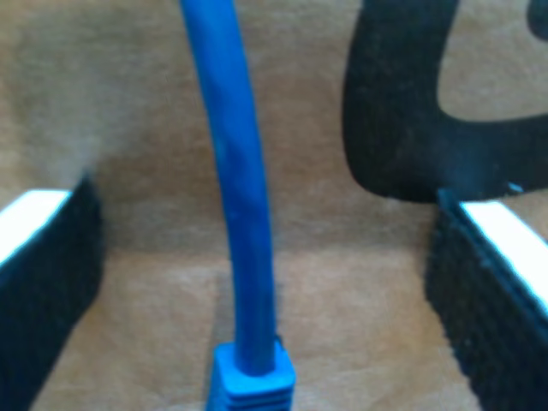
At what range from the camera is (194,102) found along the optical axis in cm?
9.1

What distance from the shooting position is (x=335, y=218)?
0.336 ft

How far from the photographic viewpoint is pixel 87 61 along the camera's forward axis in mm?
87

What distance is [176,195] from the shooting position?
0.099 m

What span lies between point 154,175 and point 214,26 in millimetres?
33

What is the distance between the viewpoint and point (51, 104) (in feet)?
0.293

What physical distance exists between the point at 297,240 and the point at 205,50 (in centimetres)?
4.3

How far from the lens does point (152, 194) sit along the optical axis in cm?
9.9

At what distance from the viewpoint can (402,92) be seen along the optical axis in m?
0.093

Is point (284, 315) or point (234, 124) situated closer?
point (234, 124)

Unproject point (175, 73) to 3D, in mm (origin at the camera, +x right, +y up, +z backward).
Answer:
(-18, 22, -88)

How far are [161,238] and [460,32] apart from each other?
0.219 ft

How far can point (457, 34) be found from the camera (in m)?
0.090

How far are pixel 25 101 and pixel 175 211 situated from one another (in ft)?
0.104

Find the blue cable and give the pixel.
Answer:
(244, 215)

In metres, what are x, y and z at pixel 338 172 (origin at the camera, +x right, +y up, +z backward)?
(0.011, 0.006, -0.098)
